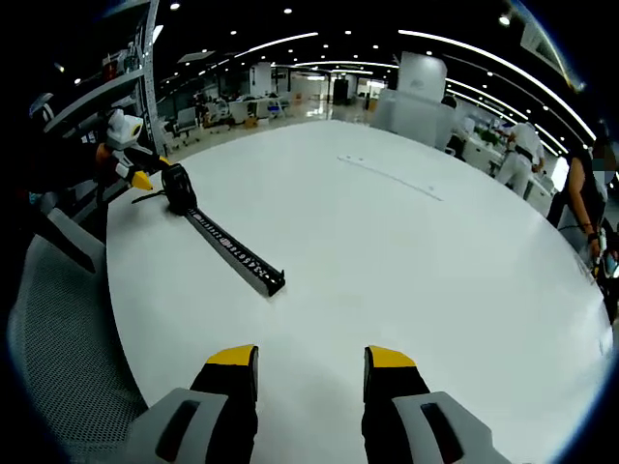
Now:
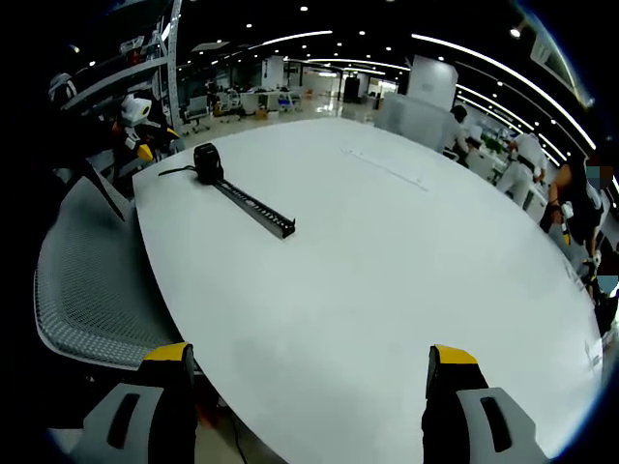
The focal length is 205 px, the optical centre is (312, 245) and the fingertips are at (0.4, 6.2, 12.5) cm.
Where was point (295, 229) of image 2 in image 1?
[284, 283]
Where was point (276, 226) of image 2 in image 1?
[259, 280]
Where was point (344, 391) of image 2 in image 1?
out of view
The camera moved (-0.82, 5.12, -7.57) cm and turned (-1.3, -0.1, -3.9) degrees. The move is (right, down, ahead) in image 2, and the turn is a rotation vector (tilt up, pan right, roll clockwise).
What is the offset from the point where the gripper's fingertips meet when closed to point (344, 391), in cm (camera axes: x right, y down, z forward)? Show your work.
In image 1: out of view, so can't triangulate
Depth by eye ≈ 16.0 cm
Right of the camera ≈ 3.1 cm
Down from the camera ≈ 14.2 cm
Offset = (right, down, depth) − fingertips = (3.1, 14.2, 16.0) − (0.4, 6.2, 12.5) = (2.7, 8.0, 3.5) cm
Between the fingers? no
